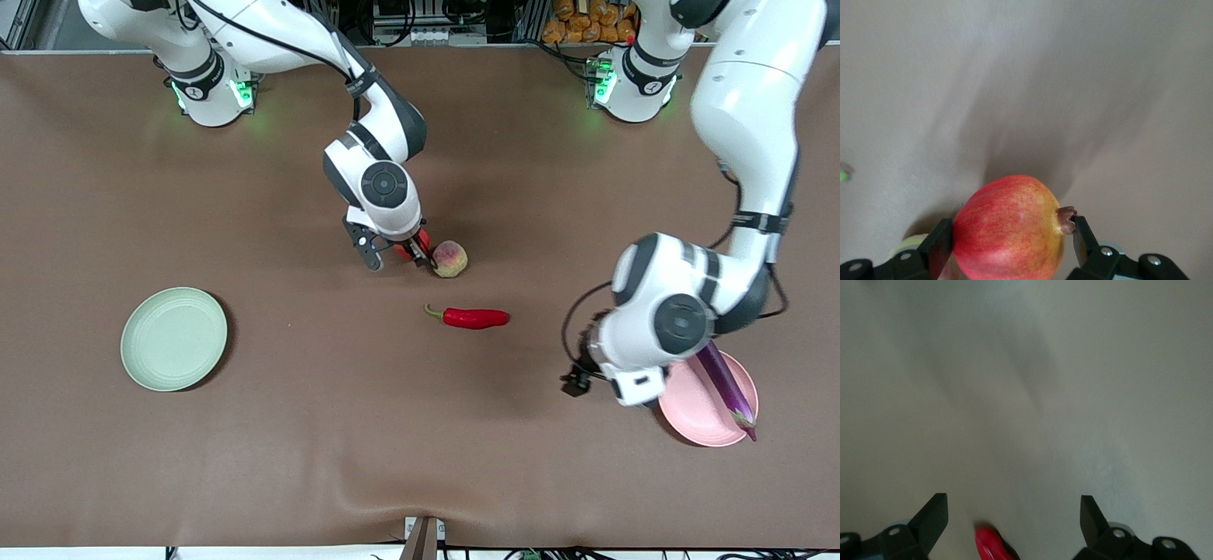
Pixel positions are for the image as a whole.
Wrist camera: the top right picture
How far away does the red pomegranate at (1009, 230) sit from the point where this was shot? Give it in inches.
Roughly 5.1 in from the viewpoint.
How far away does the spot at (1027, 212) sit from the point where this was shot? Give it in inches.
Roughly 5.3 in from the viewpoint.
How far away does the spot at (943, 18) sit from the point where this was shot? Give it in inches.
Roughly 6.4 in from the viewpoint.
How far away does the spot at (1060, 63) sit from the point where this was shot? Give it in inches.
Roughly 7.3 in from the viewpoint.
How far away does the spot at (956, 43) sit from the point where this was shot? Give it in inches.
Roughly 6.7 in from the viewpoint.
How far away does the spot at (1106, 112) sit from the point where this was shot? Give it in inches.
Roughly 7.9 in from the viewpoint.
